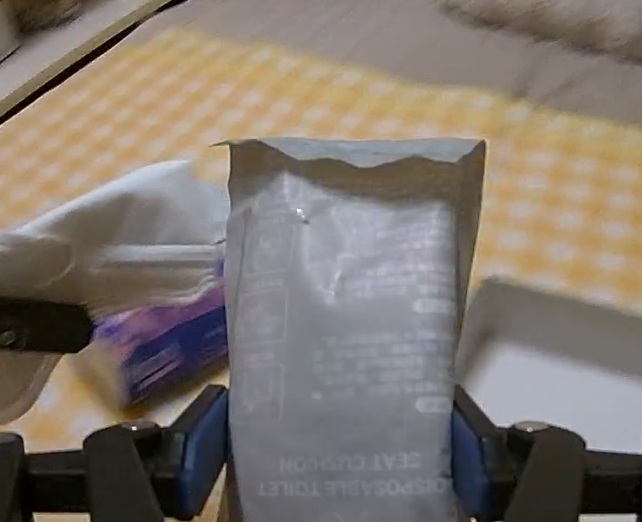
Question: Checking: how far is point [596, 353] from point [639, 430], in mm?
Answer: roughly 59 mm

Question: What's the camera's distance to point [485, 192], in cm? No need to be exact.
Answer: roughly 53 cm

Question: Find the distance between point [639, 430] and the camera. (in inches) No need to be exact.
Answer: roughly 13 in

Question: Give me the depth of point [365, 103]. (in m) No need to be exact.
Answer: roughly 0.66 m

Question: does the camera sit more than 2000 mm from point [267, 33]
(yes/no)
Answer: no

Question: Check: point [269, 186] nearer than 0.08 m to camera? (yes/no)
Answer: no

